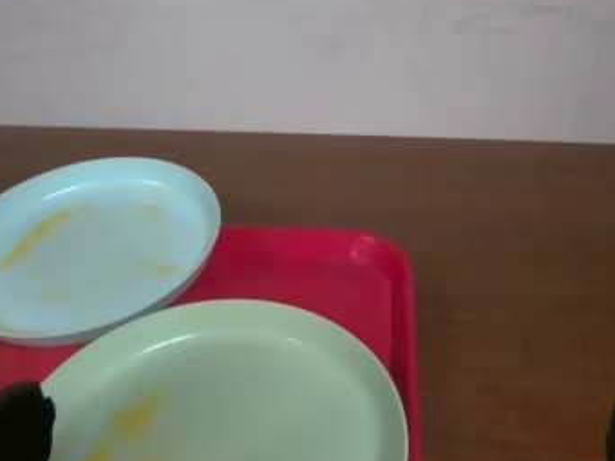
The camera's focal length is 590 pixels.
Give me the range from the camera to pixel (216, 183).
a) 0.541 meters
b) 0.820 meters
a)

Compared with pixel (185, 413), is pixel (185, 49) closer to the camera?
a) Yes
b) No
b)

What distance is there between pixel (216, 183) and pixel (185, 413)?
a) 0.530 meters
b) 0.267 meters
b)

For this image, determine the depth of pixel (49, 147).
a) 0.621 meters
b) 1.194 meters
a)

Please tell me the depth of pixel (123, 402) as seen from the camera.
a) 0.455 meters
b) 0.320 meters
b)

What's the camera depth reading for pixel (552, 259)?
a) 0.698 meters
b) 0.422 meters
b)

